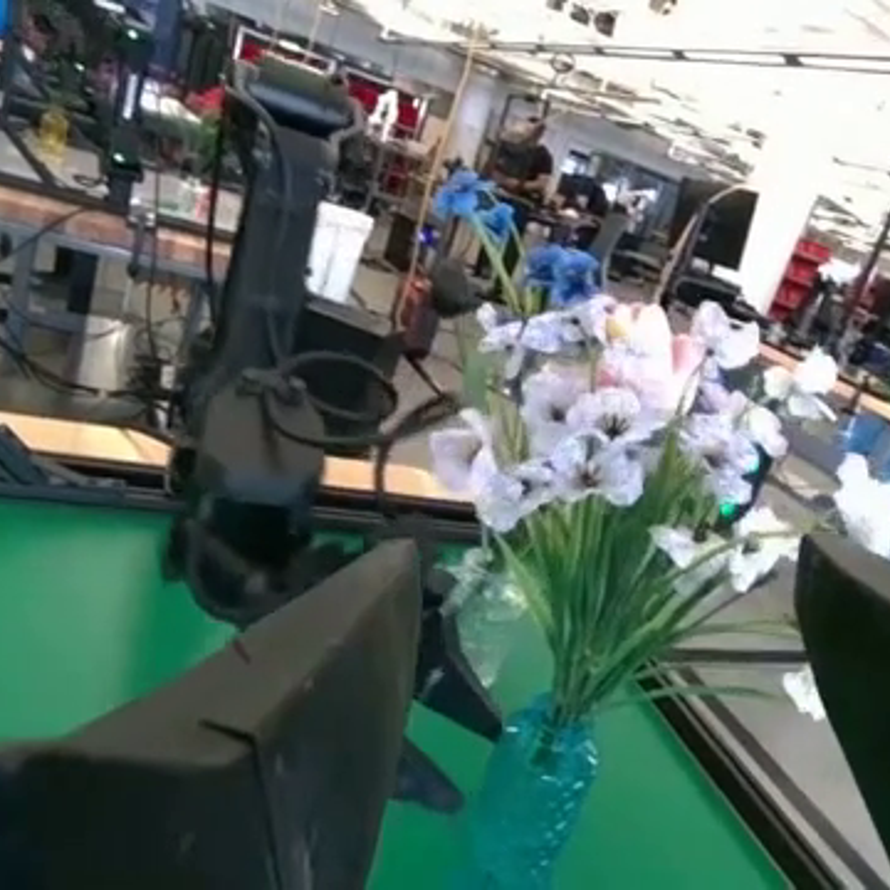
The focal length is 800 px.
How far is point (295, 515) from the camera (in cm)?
39.6
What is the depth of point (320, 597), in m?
0.08
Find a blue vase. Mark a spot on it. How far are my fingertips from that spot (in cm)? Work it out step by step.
Where the fingertips would meet: pixel (599, 575), depth ≈ 10.9 cm
Blue vase: pixel (525, 812), depth ≈ 42.1 cm
Ahead = object depth - fingertip depth = 42.1 - 10.9 = 31.2 cm
Right of the fingertips ≈ -0.9 cm
Down from the fingertips ≈ 17.8 cm
Straight-line distance = √(ahead² + right² + down²) = √(31.2² + (-0.9)² + 17.8²) = 35.9 cm
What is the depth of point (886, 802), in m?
0.08
